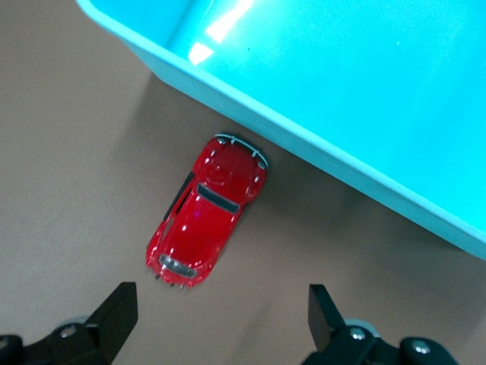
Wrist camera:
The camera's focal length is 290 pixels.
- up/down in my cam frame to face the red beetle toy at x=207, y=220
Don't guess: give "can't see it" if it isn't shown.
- Up.
